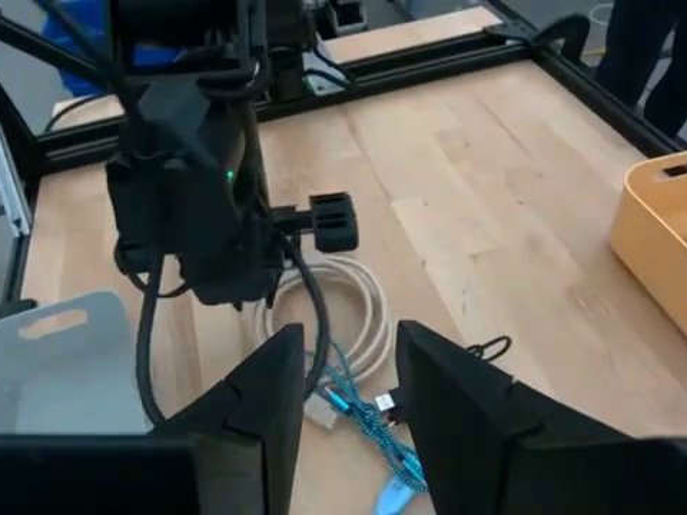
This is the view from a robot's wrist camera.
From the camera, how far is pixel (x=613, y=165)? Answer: 0.556 m
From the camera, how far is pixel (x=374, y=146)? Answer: 0.599 m
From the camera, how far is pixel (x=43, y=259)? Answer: 0.502 m
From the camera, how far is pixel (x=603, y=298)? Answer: 0.445 m
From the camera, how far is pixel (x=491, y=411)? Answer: 0.066 m
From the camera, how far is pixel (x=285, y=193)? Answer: 0.552 m
